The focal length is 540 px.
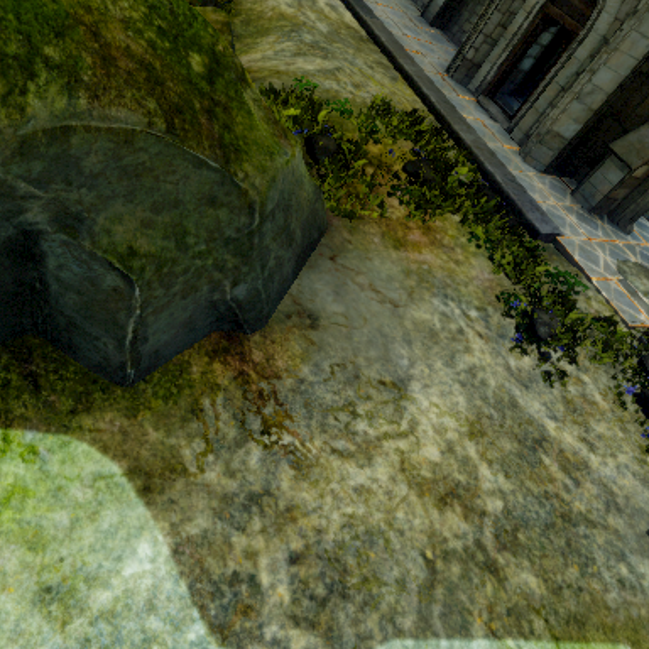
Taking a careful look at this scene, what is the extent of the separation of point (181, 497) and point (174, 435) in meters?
0.62

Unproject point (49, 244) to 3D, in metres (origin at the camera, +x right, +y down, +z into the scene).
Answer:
(-2.53, -0.74, 4.70)

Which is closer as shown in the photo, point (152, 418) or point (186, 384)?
point (152, 418)

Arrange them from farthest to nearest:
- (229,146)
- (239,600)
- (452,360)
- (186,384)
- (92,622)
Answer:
(452,360)
(186,384)
(229,146)
(239,600)
(92,622)

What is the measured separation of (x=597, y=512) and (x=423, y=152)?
6.67 meters

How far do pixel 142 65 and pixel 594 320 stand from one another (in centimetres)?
833

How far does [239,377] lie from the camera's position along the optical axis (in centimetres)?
630

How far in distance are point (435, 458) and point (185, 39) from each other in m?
5.66

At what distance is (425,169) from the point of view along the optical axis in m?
10.3

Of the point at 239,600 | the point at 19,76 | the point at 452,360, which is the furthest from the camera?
the point at 452,360

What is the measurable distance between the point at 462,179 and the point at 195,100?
719 centimetres

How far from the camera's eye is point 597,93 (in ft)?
38.7

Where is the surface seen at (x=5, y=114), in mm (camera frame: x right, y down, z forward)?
(-2504, -1650, 3862)

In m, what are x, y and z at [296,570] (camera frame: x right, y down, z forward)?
(-0.29, 2.23, 5.35)

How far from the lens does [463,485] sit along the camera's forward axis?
684 cm

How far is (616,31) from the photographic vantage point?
11467mm

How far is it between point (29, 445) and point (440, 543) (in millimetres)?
4269

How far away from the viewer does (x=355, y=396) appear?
22.7 ft

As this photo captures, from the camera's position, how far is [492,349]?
8.67 meters

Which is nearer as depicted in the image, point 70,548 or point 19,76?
point 19,76

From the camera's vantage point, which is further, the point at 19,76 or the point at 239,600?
the point at 239,600

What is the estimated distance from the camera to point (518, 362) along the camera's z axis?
8719 millimetres

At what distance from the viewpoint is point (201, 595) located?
4.85m
